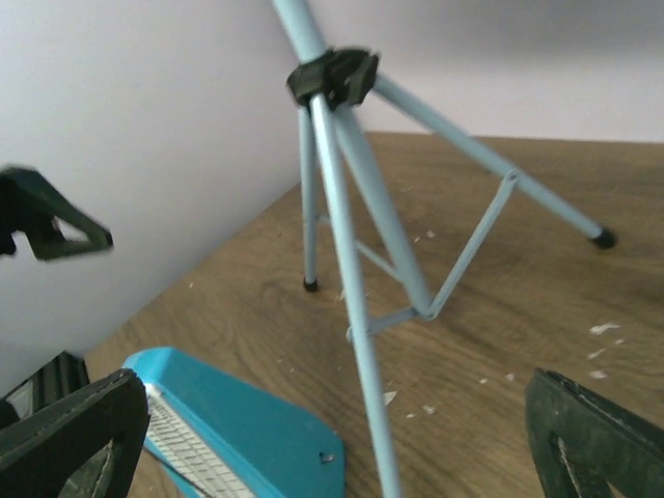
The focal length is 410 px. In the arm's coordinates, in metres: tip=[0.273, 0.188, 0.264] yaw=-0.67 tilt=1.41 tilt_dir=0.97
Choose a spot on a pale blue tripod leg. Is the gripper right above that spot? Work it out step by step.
Pale blue tripod leg: at (324, 119)
Where the gripper would land: below the image
Error right in the image ≈ -0.005 m
Error up in the image ≈ 0.193 m
Image right, in the arm's axes = (cos(yaw), sin(yaw)) = (cos(-0.67), sin(-0.67)) = (0.784, -0.621)
Image up, in the arm's axes = (-sin(yaw), cos(yaw)) = (0.621, 0.784)
Move = error right × image right + error up × image up = -0.005 × (0.784, -0.621) + 0.193 × (0.621, 0.784) = (0.116, 0.154) m
New position = tip + move = (0.273, 0.188) + (0.116, 0.154) = (0.389, 0.342) m
Distance to move = √(0.116² + 0.154²) = 0.193 m
Lined up (within 0.02 m)? 0.193 ≥ 0.02, so no
